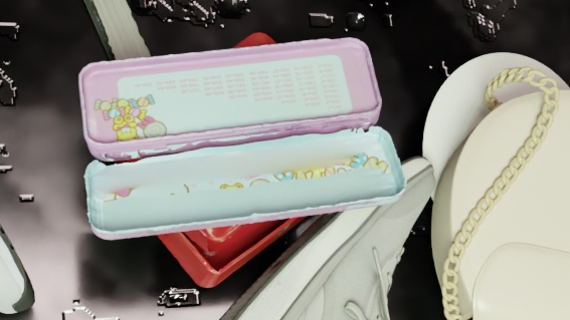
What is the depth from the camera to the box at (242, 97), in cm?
64.4
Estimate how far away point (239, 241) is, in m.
0.660
